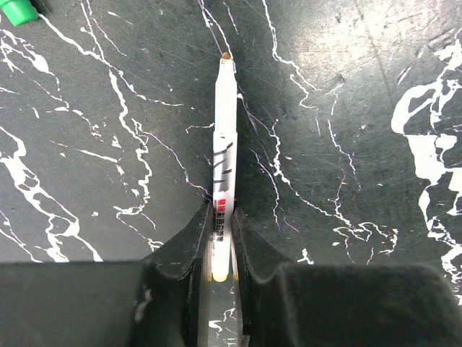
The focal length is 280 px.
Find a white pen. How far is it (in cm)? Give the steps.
Pixel: (225, 134)
Edges: (213, 167), (236, 167)
Apparent span = 236 - 213 = 23 px
True span ≈ 1.0 cm
Depth = focal length * true span / apparent span = 280 * 1.0 / 23 = 12.2 cm
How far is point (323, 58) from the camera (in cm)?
10.2
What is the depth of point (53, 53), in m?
0.108
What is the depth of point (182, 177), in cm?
13.9
